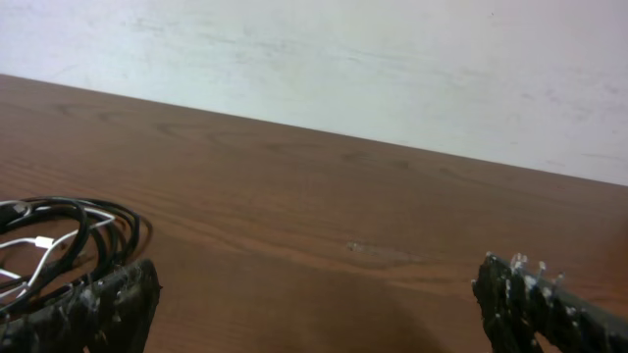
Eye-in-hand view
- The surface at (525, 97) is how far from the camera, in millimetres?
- ~542 mm
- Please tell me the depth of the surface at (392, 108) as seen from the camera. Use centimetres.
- ~58.5 cm
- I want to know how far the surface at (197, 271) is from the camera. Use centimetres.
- ~30.4 cm
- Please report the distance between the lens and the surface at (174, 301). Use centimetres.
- ~27.3 cm
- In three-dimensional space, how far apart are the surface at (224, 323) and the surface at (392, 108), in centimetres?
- ~46.3 cm
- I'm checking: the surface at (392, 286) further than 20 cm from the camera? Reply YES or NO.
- YES
